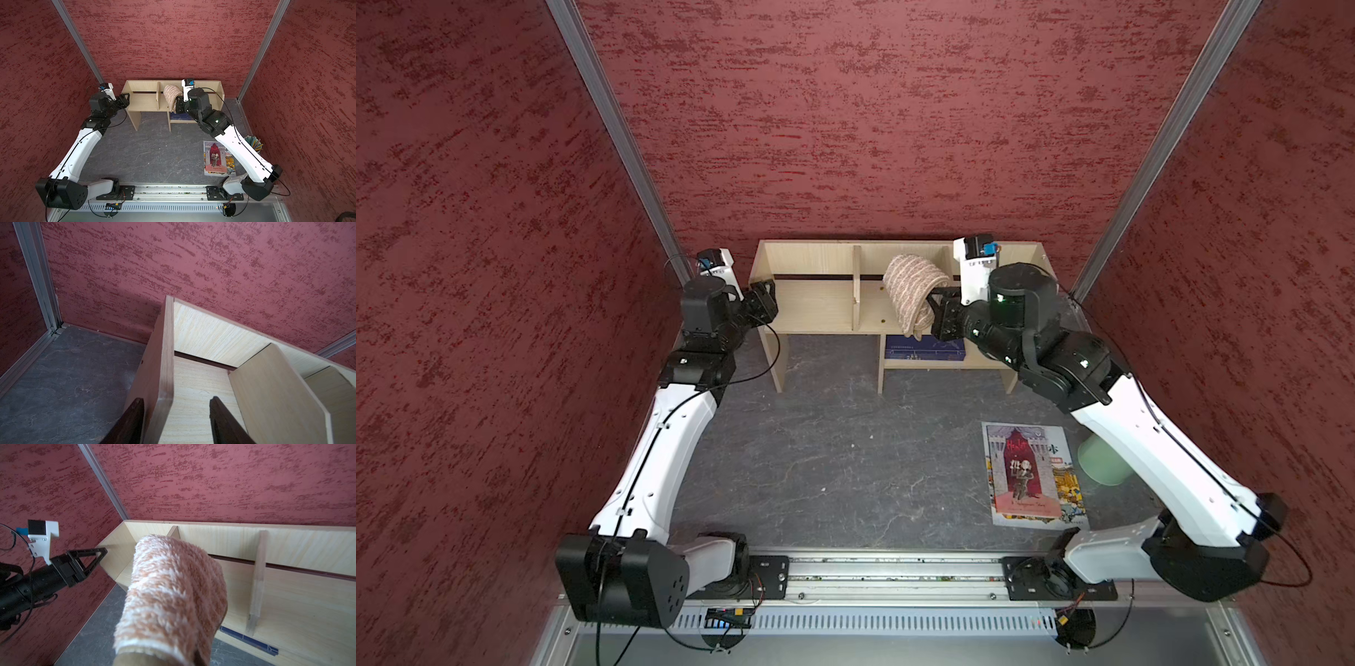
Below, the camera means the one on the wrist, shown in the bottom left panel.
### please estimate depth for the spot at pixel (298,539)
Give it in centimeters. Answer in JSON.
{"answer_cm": 20.7}

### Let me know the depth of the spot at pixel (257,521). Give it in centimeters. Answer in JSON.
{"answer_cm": 47.1}

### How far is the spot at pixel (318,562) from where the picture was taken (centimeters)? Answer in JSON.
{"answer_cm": 21.7}

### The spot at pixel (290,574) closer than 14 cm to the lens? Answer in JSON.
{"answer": false}

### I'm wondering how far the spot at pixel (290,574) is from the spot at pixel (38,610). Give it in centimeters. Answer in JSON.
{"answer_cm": 85.5}

